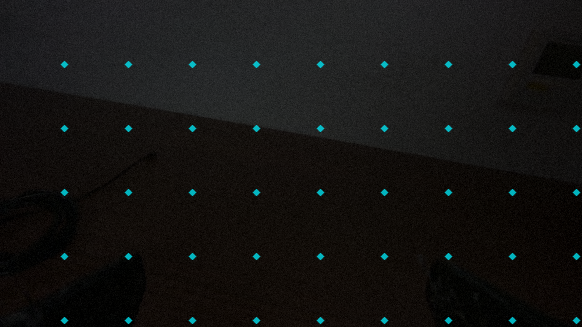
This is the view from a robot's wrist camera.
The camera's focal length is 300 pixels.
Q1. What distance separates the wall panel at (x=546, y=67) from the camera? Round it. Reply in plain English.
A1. 0.52 meters or so.

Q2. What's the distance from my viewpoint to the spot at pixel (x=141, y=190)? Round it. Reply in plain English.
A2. It's 0.39 meters away.

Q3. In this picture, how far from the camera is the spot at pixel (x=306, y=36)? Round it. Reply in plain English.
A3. That's 0.55 meters.

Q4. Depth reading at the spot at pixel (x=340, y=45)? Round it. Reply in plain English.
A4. Approximately 0.55 meters.

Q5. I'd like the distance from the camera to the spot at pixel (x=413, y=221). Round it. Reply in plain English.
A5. It's 0.41 meters away.

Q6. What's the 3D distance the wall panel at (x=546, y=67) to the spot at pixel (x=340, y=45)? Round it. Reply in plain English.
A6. Best guess: 0.36 meters.

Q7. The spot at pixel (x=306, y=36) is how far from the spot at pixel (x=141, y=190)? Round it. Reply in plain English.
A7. Around 0.39 meters.

